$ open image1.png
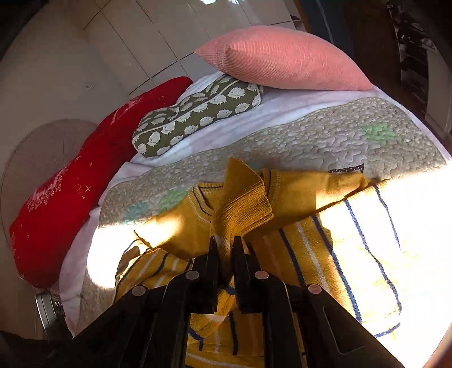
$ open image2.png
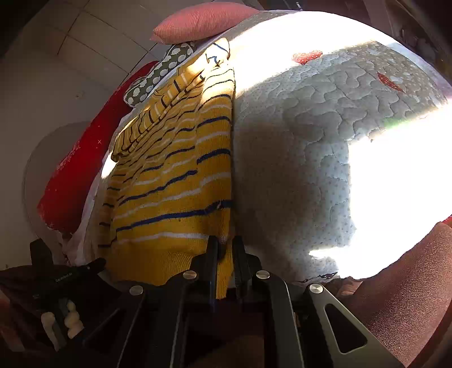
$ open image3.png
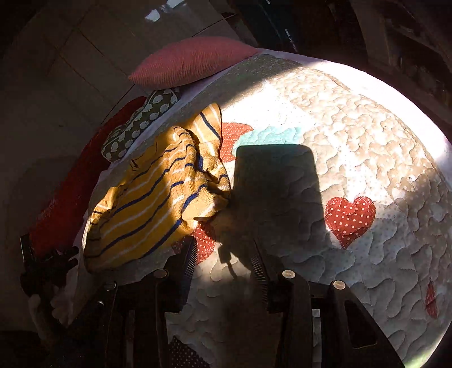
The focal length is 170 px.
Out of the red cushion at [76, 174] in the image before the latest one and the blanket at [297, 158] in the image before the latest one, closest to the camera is the blanket.
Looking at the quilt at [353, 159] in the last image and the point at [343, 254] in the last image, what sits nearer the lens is the point at [343, 254] in the last image.
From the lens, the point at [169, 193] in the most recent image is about 8 inches away.
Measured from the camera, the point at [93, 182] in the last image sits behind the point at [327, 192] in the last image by 22 inches.
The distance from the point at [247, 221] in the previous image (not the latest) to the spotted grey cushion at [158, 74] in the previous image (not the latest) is 31 inches.
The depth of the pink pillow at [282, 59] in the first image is 9 inches.
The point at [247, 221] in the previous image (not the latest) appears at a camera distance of 5 inches.
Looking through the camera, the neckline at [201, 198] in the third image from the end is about 11 inches away.
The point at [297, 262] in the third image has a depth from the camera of 5 inches.
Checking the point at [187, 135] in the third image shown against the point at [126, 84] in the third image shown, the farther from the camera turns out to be the point at [126, 84] in the third image shown.
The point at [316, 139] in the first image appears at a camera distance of 10 inches.
